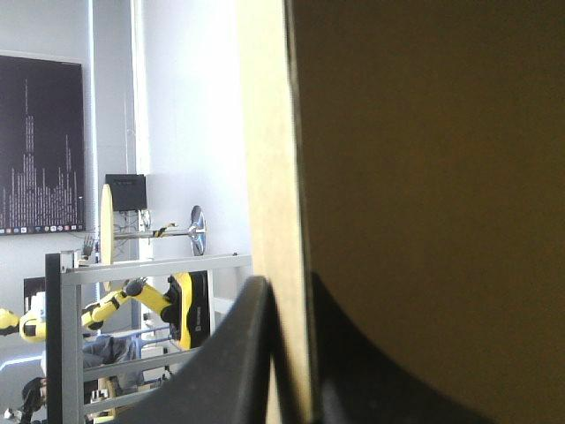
How far is point (56, 368) from where the picture was taken, in metres? Answer: 1.40 m
Tell me how far it is between point (166, 266) and point (204, 251). In metres, please. Answer: 1.43 m
What's the range from the camera to point (204, 251), in metres? Answer: 3.11 m
Camera-to-point (194, 275) range, in metres? Answer: 2.87 m
What's the depth to point (28, 140), in metres? Answer: 4.47 m
